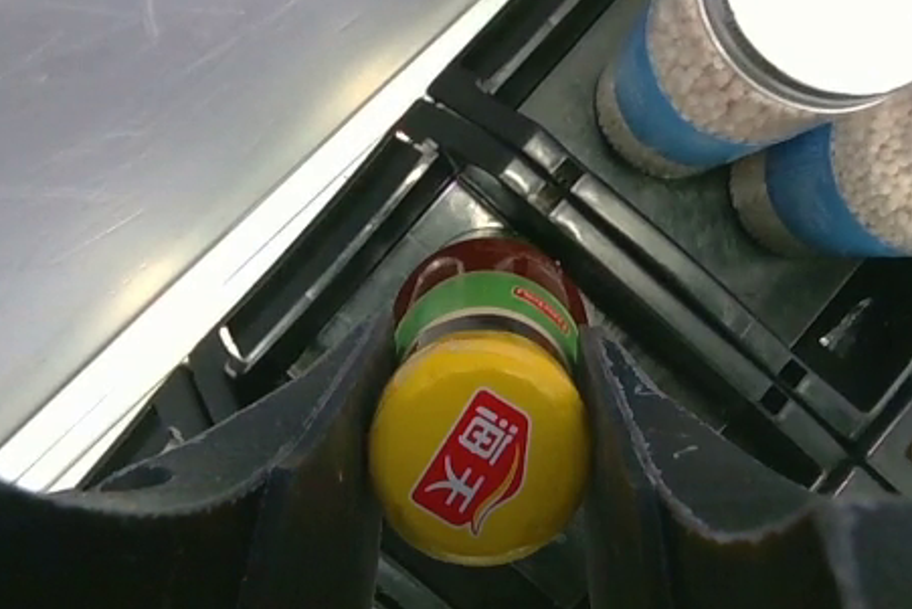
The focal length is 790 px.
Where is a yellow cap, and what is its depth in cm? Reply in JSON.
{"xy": [480, 438], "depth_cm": 11.3}
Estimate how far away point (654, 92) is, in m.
0.224
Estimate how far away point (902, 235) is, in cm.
21.3
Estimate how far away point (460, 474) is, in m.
0.114
